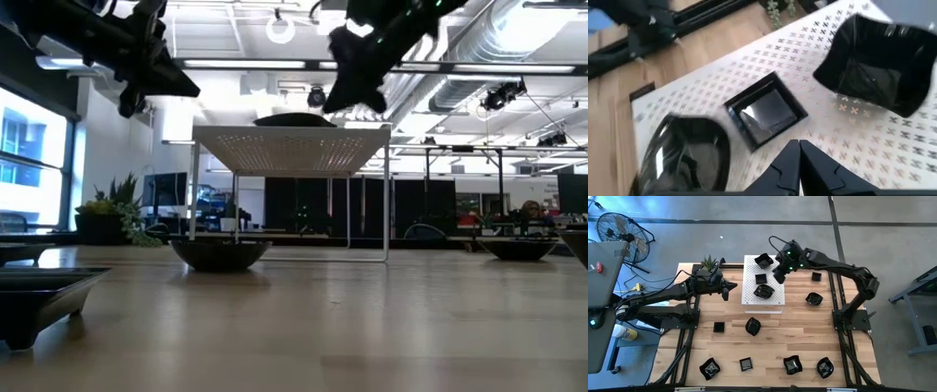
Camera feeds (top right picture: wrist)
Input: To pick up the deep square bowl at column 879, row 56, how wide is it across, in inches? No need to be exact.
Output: Approx. 3 inches.
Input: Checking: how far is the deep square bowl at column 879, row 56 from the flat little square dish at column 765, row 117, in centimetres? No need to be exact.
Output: Approx. 13 centimetres.
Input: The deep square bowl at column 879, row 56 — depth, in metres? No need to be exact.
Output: Approx. 0.20 metres.
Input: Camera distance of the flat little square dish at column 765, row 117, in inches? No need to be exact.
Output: Approx. 8 inches.
